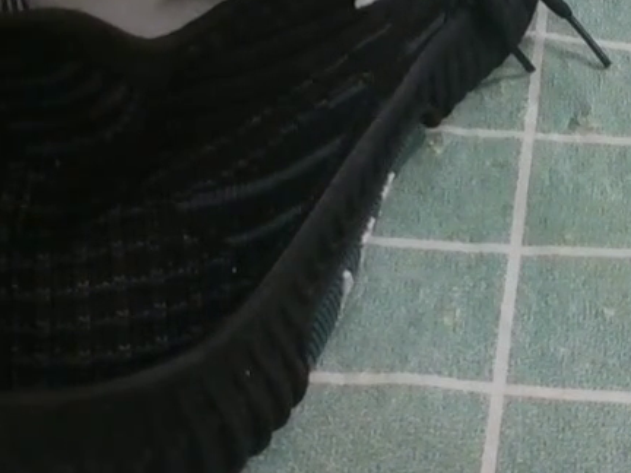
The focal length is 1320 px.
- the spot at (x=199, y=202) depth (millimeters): 240
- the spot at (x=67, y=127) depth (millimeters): 225
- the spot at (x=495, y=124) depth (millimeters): 332
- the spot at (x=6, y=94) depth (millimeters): 221
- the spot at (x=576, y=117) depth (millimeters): 330
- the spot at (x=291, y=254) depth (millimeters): 254
